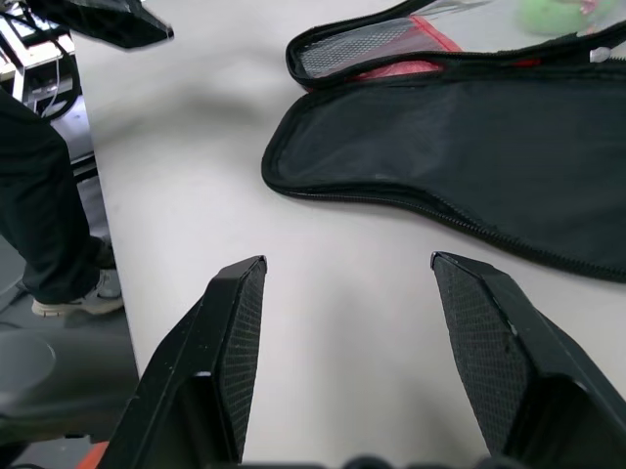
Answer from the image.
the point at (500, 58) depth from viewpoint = 26 centimeters
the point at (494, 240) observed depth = 18 centimeters
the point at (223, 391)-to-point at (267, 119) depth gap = 22 centimeters
